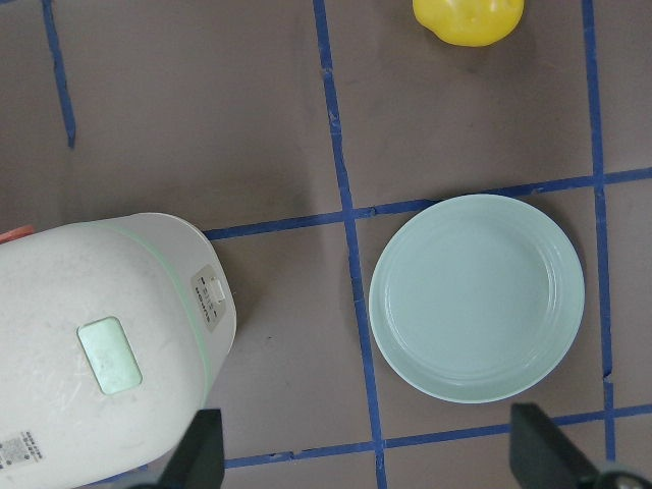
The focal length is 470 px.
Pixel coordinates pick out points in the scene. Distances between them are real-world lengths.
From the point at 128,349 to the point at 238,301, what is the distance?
189 mm

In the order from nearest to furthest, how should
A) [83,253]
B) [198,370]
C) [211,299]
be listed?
[83,253], [198,370], [211,299]

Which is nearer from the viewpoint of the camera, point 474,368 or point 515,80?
point 515,80

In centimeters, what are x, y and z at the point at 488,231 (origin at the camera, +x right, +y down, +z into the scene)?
(15.1, -1.2, 44.6)

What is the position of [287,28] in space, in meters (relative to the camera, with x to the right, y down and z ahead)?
(-0.037, -0.196, 0.429)

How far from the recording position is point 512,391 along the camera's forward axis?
46.1 centimetres

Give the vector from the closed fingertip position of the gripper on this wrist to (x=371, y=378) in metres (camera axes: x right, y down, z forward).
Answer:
(0.032, 0.078, 0.320)

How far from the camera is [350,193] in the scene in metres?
0.45

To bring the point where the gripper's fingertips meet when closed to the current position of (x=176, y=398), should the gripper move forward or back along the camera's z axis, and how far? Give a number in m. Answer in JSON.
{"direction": "forward", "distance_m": 0.134}

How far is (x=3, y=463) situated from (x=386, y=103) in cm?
39.7

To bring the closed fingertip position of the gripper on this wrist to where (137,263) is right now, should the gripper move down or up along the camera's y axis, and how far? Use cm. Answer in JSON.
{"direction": "up", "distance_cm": 4.6}

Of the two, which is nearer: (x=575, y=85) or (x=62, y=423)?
(x=62, y=423)

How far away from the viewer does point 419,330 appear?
18.18 inches

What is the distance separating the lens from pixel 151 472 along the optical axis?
0.50m

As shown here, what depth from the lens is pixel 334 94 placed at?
437mm

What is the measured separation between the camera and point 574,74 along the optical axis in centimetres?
43.3

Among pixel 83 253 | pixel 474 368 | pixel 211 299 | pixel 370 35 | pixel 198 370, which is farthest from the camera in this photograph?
pixel 474 368

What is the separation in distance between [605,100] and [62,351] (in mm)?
484

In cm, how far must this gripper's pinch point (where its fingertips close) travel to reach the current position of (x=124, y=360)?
18.1

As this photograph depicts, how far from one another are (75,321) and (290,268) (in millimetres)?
217

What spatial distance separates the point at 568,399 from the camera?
48.2 centimetres

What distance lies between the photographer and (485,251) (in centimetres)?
45.1

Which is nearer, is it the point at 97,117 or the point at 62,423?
the point at 62,423

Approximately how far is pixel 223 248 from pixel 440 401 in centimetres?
26.8

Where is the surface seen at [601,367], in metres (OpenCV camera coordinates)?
(0.276, 0.124, 0.476)

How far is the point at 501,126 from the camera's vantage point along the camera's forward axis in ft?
1.45

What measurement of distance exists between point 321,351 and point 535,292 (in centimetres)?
21.6
